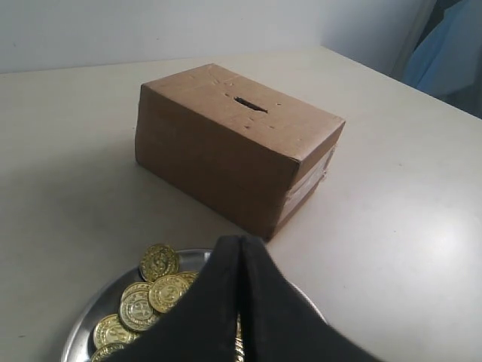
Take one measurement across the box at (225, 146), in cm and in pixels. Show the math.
Actual size ≈ 16.6 cm
Edges: (202, 202), (254, 80)
Size in the image = sqrt((254 - 202)^2 + (202 - 80)^2) = 133 px
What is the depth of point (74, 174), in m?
0.419
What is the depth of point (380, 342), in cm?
31.8
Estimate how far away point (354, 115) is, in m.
0.704
